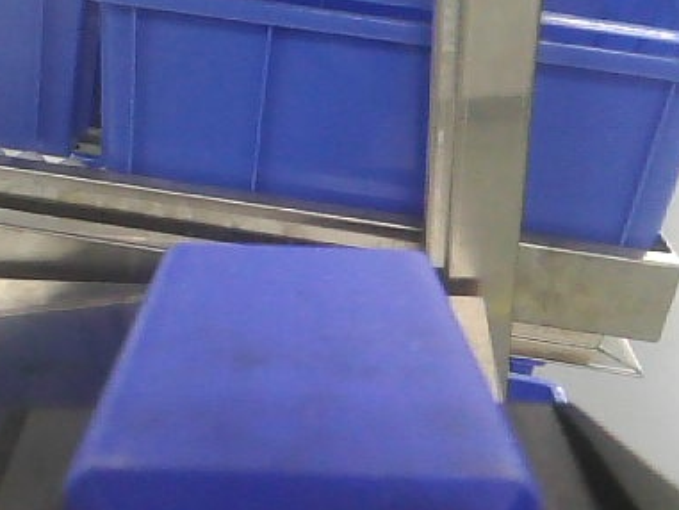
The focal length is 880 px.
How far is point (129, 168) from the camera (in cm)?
68.9
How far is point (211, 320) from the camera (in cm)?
10.1
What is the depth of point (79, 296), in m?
0.615
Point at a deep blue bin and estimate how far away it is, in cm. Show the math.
Position in the image: (303, 503)
Edges: (73, 463), (524, 463)
Span in the image = 524 - 73 = 451 px
Physical span ≈ 3.9 cm
Distance = focal length · physical span / span in the image = 880 · 3.9 / 451 = 7.6 cm
